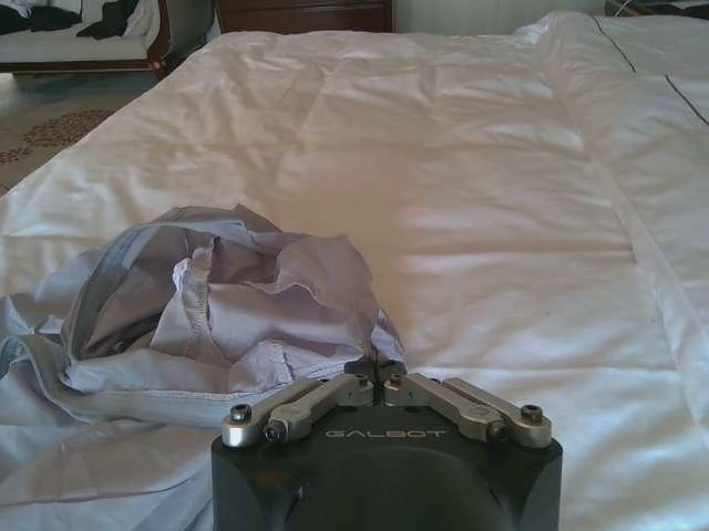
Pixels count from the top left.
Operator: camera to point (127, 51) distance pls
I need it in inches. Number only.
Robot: 111.9
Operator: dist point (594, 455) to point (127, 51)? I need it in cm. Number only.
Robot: 339.0
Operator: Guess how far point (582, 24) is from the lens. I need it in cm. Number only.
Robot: 117.5
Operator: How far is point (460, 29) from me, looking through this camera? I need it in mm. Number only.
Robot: 3157
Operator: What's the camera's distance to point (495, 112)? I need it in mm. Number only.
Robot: 894
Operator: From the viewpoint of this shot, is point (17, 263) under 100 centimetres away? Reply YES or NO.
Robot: YES
